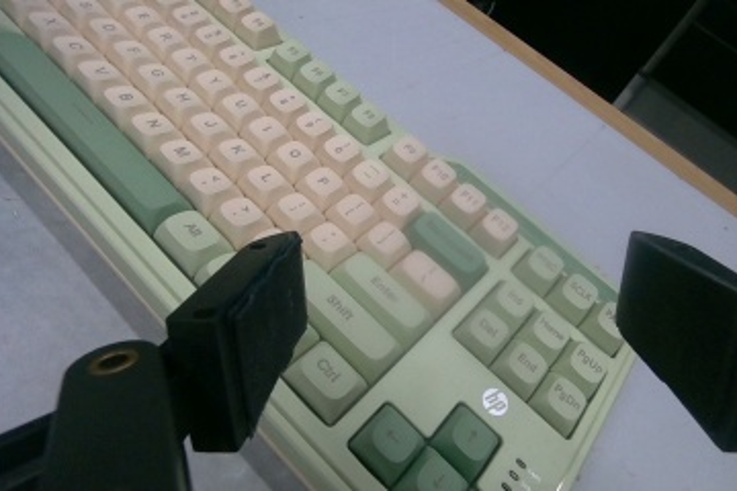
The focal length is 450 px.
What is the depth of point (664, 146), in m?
0.453
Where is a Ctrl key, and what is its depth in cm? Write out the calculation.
Location: (320, 375)
Opposite edges: (301, 358), (349, 406)
Apparent size = sqrt((349 - 301)^2 + (406 - 358)^2) = 68 px
Physical size ≈ 2.2 cm
Distance from the camera = focal length * physical size / apparent size = 450 * 2.2 / 68 = 14.6 cm
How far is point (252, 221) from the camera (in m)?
0.168
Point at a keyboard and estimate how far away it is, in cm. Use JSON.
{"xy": [199, 140], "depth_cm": 18.7}
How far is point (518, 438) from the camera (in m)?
0.157
